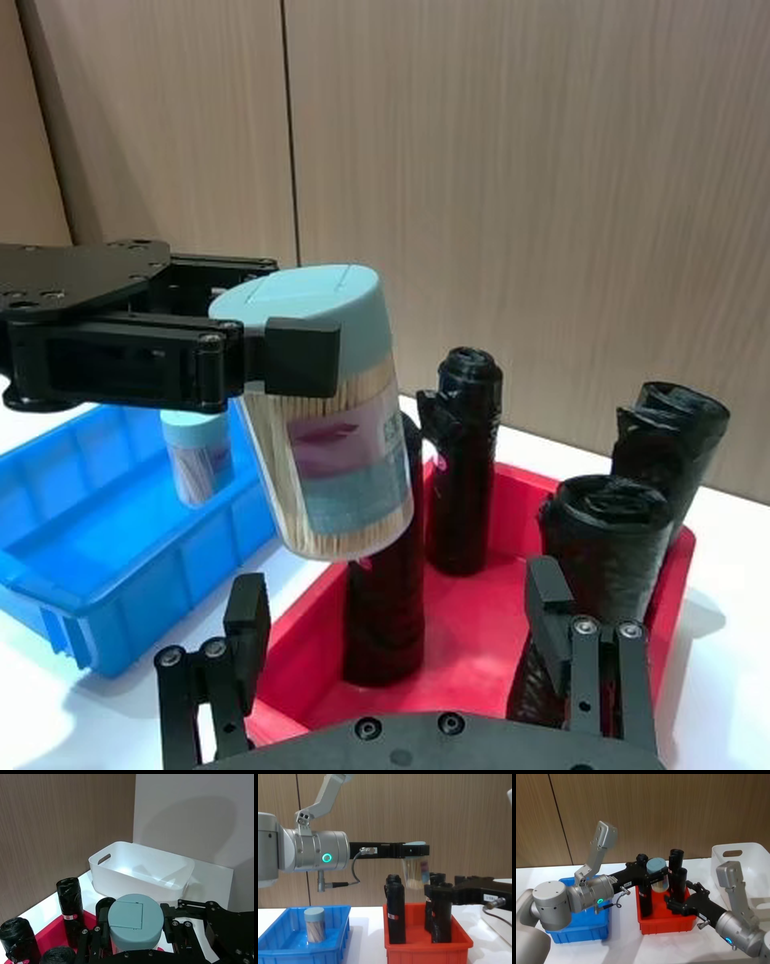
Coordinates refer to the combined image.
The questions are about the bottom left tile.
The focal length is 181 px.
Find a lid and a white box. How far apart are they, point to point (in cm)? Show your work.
Lid: pixel (135, 922), depth ≈ 16.2 cm
White box: pixel (140, 872), depth ≈ 69.5 cm
Difference in the image plane ≈ 4.4 cm
Depth difference = 69.5 - 16.2 = 53.3 cm
Straight-line distance = √(difference in the image plane² + depth difference²) = √(4.4² + 53.3²) = 53.5 cm
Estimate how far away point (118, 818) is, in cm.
80.6
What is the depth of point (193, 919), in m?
0.500
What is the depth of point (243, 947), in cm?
18.9
